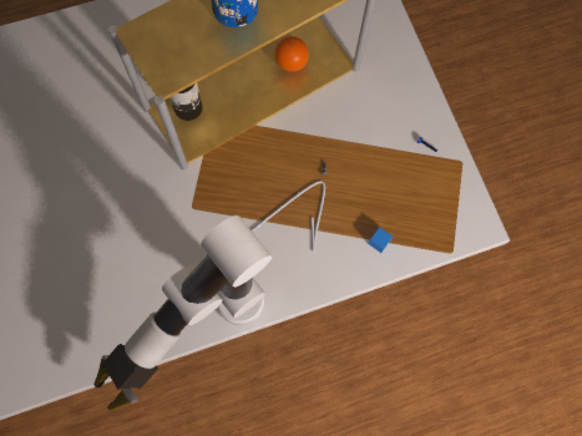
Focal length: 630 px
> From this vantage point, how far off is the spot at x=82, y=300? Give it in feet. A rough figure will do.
approximately 4 feet
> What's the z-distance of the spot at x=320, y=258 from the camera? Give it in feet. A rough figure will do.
approximately 4 feet
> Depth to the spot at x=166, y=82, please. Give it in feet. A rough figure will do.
approximately 3 feet
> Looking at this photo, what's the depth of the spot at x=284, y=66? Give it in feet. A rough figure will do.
approximately 4 feet
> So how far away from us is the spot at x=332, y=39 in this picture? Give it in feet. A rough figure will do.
approximately 5 feet
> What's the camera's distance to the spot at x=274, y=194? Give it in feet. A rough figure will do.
approximately 4 feet
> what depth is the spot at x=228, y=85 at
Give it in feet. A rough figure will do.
approximately 4 feet
